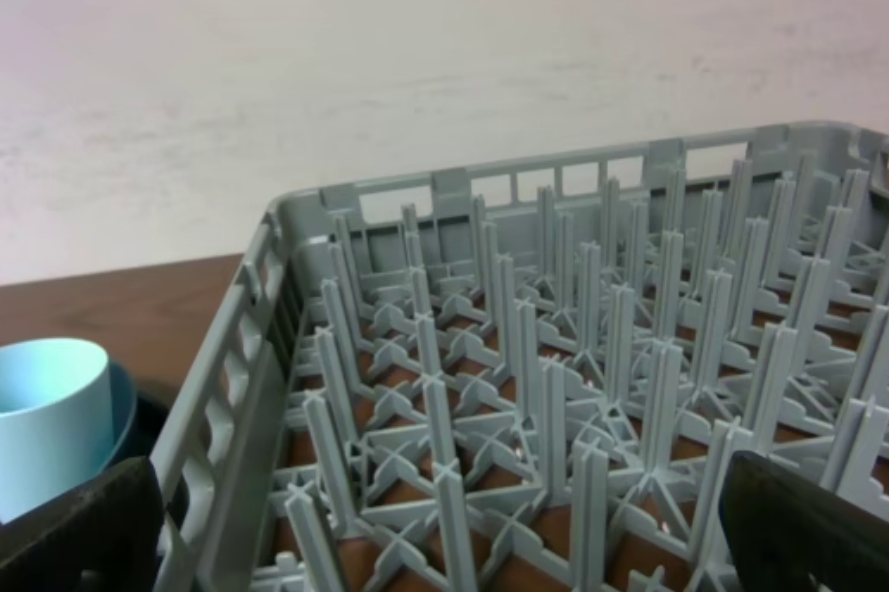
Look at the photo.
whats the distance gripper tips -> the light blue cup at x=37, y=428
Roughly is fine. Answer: 10 inches.
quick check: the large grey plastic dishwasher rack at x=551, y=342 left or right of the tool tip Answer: Right.
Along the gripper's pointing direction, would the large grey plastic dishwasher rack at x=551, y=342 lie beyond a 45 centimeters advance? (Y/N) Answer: N.
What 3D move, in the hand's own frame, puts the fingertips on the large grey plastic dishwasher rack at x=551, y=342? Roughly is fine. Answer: 3 inches right, 5 inches down, 11 inches forward.
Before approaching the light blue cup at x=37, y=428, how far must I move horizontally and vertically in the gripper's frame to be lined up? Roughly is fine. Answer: 7 inches left, 4 inches down.
